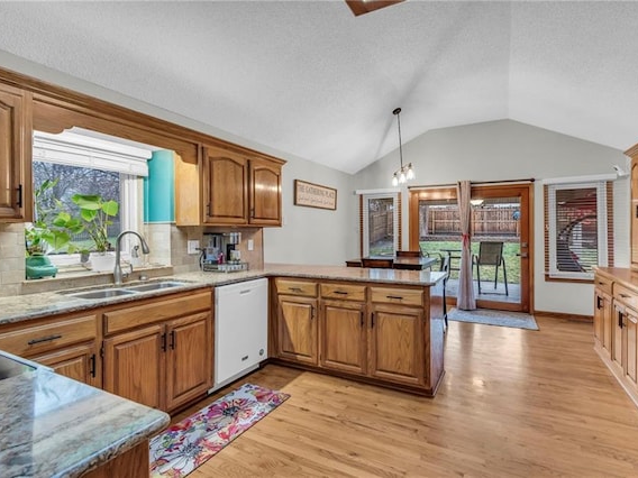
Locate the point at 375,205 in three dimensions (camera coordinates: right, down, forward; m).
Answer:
(1.04, -0.61, 6.32)

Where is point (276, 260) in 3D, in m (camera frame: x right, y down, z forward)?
(-0.52, 0.27, 4.33)

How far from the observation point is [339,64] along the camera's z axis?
3.10 metres

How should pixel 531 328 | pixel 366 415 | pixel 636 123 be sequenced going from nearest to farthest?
pixel 366 415 < pixel 636 123 < pixel 531 328

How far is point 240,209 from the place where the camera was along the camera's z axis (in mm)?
3322

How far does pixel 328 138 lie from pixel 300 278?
2221 millimetres

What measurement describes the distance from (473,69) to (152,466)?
425cm

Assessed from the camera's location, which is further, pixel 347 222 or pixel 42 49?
pixel 347 222

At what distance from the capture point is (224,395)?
2.74 meters

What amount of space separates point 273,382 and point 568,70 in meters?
3.74

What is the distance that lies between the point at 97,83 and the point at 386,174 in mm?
4527

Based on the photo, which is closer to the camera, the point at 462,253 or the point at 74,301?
the point at 74,301

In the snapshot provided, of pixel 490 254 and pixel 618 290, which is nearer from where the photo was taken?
pixel 618 290

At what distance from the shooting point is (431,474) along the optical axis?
182 centimetres

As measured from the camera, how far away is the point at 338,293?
2951 mm

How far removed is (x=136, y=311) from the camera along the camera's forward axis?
86.0 inches

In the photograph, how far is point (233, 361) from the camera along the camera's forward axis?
287cm

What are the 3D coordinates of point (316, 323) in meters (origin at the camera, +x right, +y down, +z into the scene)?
(-0.02, 0.75, 3.07)

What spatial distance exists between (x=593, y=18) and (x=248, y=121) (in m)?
2.87

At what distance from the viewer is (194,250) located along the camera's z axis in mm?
3268

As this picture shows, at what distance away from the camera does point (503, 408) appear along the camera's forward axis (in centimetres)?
246

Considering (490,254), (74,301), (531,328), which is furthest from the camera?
(490,254)

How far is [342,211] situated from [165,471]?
15.3ft
